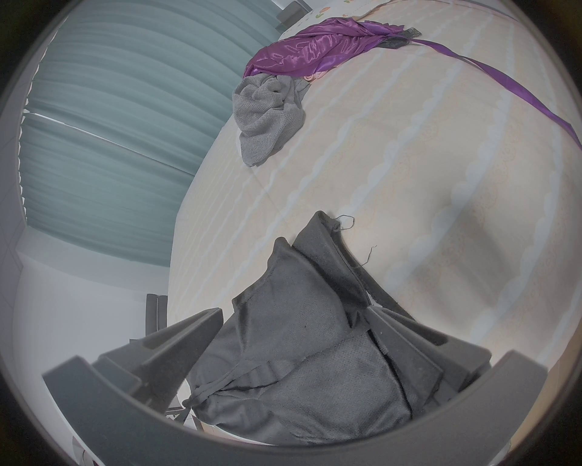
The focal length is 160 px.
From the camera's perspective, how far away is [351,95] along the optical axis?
18.5cm

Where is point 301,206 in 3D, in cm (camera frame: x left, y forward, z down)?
(-1.4, 19.9, -3.5)

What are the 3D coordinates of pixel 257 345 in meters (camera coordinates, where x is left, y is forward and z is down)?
(0.041, 0.167, 0.138)

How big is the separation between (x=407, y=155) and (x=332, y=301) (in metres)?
0.151

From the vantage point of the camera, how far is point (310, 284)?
5.59 inches

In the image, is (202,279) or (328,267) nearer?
(328,267)

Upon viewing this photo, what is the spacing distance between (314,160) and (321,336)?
0.205 m

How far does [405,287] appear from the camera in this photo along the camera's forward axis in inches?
4.06

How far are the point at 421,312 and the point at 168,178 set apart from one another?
1851mm

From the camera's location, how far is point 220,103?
1010 mm

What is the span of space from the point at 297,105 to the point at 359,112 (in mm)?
162

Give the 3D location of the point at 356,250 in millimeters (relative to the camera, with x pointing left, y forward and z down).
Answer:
(-61, 139, 15)

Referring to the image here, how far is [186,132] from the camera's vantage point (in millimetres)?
1061

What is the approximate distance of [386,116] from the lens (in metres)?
0.140

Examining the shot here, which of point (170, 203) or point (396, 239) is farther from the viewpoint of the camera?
point (170, 203)

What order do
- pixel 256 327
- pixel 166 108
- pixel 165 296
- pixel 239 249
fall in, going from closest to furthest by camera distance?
pixel 256 327
pixel 239 249
pixel 166 108
pixel 165 296

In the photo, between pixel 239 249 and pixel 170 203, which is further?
pixel 170 203

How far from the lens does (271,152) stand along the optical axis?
0.290 meters

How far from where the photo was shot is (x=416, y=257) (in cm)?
10.2

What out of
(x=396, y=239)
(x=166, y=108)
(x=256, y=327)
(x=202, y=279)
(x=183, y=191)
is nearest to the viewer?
(x=396, y=239)

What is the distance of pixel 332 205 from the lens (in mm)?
169

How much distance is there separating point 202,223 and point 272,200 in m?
0.373

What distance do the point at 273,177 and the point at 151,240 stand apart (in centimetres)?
224.6
